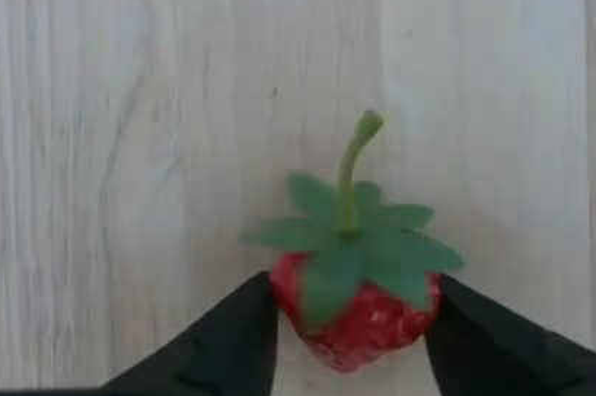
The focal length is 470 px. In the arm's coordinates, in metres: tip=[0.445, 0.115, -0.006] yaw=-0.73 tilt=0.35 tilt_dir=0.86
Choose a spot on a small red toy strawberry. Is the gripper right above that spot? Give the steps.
Small red toy strawberry: pixel (354, 305)
Where the gripper would land: (354, 296)
Offset right in the image ≈ -0.001 m
Offset up in the image ≈ 0.001 m
Image right, in the arm's axes = (cos(yaw), sin(yaw)) = (cos(-0.73), sin(-0.73)) = (0.745, -0.667)
Image up, in the arm's axes = (-sin(yaw), cos(yaw)) = (0.667, 0.745)
Move = offset right * image right + offset up * image up = -0.001 * (0.745, -0.667) + 0.001 * (0.667, 0.745) = (0.000, 0.001) m
New position = tip + move = (0.445, 0.115) + (0.000, 0.001) = (0.445, 0.116) m
Distance to move = sqrt(0.000^2 + 0.001^2) = 0.001 m
Lined up (within 0.02 m)? 0.001 < 0.02, so yes
